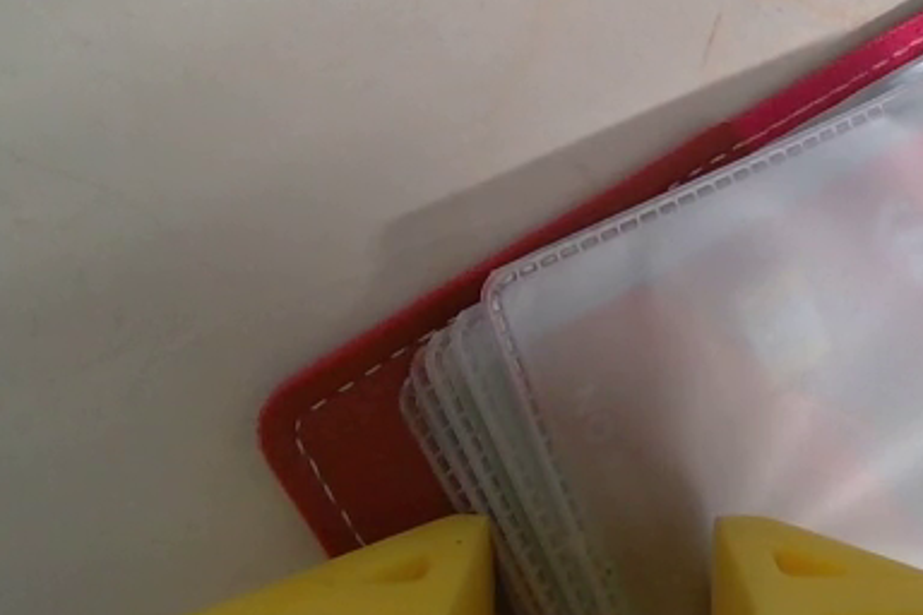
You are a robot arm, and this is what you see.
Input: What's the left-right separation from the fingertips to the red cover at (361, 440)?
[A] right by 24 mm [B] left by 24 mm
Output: [B]
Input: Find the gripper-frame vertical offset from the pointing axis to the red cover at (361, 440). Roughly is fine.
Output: Up by 12 mm.
